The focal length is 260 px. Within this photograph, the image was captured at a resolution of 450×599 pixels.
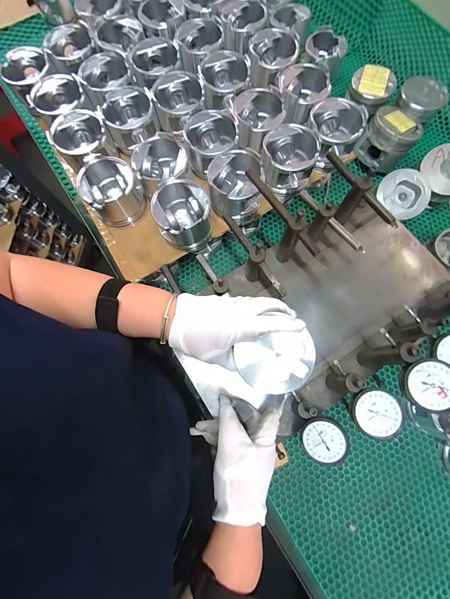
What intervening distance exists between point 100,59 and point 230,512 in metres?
0.77

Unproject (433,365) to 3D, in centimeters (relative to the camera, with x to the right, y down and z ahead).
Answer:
(22.7, 7.2, 28.5)

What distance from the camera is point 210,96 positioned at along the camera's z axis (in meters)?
0.49

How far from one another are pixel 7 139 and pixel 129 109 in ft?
5.26

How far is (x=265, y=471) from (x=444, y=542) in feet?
1.43

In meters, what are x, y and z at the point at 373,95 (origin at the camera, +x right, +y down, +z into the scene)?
(0.325, -0.447, 0.573)

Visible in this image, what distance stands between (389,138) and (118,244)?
597 mm

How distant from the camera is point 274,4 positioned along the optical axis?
67.1cm

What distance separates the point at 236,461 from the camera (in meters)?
0.27

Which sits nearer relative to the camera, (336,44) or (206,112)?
(206,112)

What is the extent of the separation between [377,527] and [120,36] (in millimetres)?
1072

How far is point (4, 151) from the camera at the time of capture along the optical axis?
0.83 metres

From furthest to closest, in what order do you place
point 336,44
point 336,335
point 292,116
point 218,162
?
1. point 336,44
2. point 292,116
3. point 218,162
4. point 336,335

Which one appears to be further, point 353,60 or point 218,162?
point 353,60

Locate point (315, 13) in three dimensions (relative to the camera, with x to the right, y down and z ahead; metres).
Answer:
(0.272, -0.853, 0.783)

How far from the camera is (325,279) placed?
1.390ft

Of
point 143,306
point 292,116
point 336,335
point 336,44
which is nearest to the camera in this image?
point 143,306

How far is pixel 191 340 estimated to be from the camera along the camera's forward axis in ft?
0.99

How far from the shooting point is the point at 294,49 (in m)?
0.51

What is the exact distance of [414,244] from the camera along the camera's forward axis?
0.44 meters

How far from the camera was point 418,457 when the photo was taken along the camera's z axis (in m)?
0.48

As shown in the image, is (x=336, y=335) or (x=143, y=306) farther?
(x=336, y=335)

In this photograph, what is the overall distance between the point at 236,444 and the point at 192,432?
0.07m
